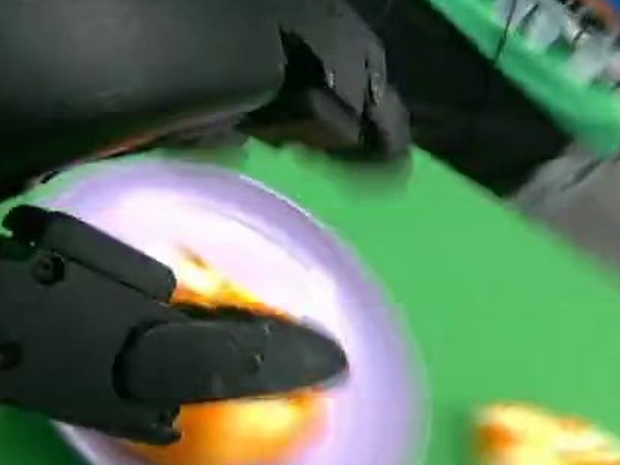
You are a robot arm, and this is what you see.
**Question:** how far away is the surface at (328,215) from the camera in this shot
Roughly is fine. Answer in a sentence.
**Answer:** From the viewpoint of this photo, the surface at (328,215) is 41 cm away.

**Question:** Is the surface at (334,184) nearer to the point the photo was taken from than the surface at (358,286)? True or false?
**Answer:** false

**Question:** Who is nearer to the camera, the surface at (239,243) or the surface at (503,336)? Answer in a sentence.
**Answer:** Of the surface at (239,243) and the surface at (503,336), the shallower in depth is the surface at (239,243).

**Question:** Is the separation between the surface at (356,231) and the camera under 30 cm? True or false?
**Answer:** false

**Question:** How far does the camera sit from the surface at (471,355)? Roughly is fine. Answer in a sentence.
**Answer:** The range from the camera to the surface at (471,355) is 39 cm.

